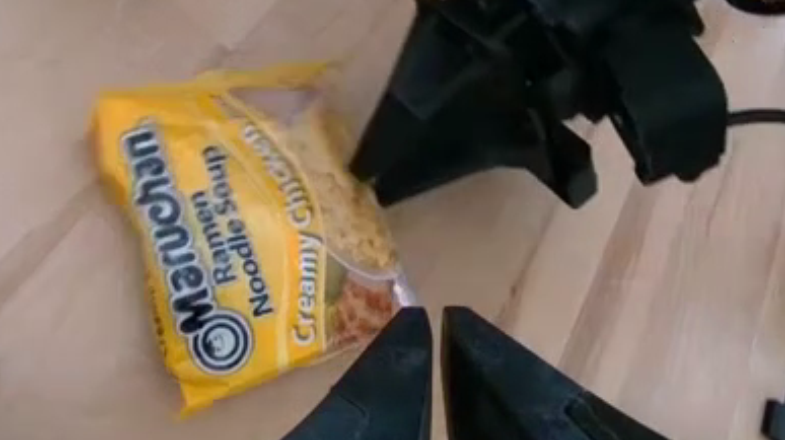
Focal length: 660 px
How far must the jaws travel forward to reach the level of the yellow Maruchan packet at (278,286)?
133 mm.
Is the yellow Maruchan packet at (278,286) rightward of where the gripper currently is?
No.
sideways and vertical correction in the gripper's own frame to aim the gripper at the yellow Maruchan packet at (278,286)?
50 mm to the left, 56 mm down.
